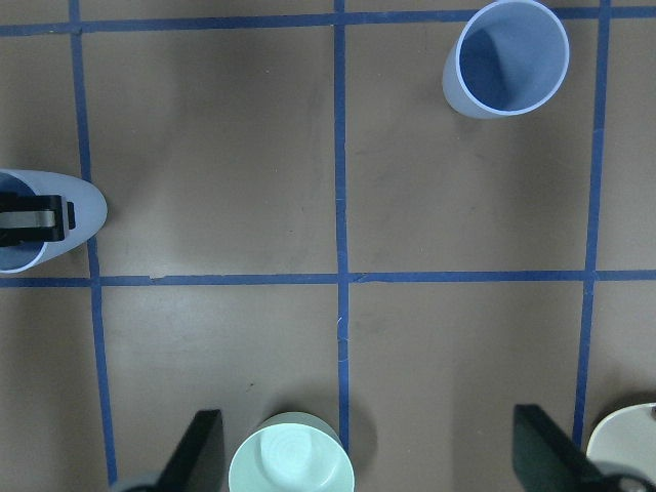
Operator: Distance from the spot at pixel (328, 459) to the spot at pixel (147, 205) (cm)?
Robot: 31.5
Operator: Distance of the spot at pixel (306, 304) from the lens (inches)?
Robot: 18.6
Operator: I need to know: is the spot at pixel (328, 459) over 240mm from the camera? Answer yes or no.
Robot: yes
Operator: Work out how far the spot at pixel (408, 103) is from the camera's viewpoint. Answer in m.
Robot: 0.439
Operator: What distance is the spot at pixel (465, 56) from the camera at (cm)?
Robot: 42.9
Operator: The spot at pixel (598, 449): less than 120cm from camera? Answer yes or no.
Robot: yes
